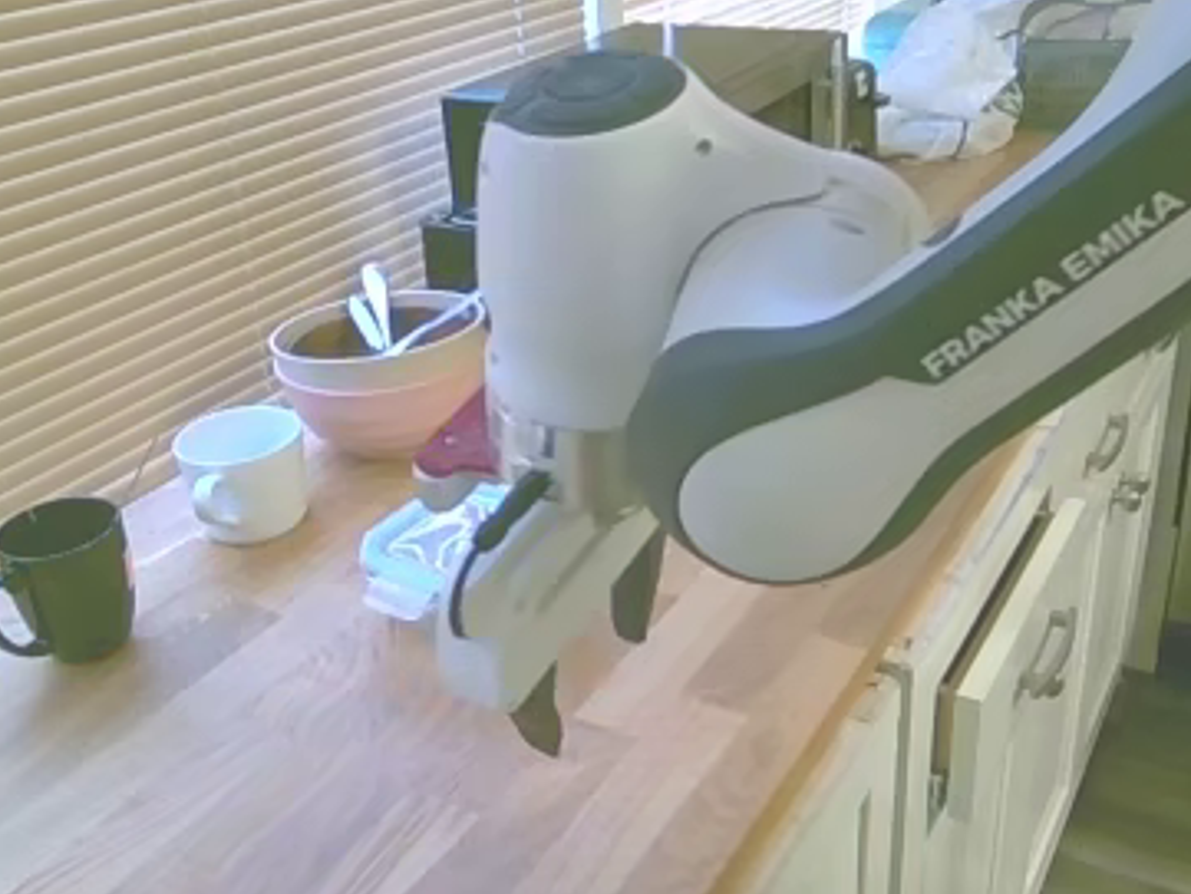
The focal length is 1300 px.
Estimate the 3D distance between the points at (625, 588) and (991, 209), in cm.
37.7
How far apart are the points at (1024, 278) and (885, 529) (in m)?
0.095
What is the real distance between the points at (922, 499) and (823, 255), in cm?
9.2
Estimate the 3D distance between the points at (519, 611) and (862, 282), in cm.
20.3
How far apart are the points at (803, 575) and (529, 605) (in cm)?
15.5
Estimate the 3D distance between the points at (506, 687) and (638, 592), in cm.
15.5
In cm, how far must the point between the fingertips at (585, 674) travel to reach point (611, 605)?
4.3
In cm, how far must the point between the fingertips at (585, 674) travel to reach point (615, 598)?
4.5
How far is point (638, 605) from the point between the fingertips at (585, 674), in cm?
4.7
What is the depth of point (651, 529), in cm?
67.2
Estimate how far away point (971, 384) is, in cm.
38.4
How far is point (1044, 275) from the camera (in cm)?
36.2
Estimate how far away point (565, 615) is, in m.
0.588
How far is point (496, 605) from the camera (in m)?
0.528
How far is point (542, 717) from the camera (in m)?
0.643
